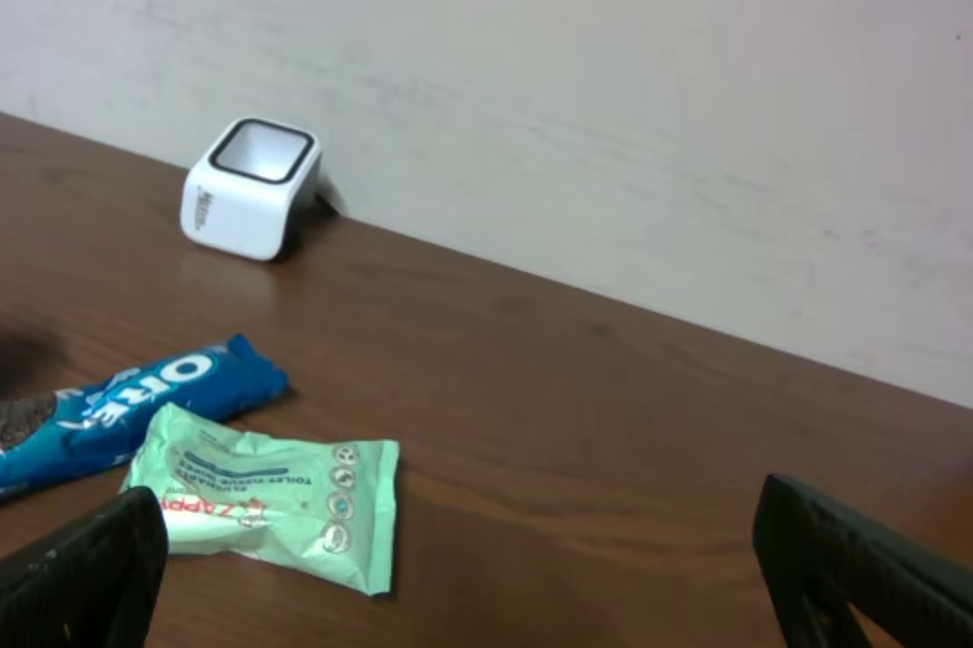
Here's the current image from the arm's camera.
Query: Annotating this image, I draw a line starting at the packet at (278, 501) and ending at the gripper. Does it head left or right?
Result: right
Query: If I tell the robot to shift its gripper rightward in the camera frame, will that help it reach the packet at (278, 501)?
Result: no
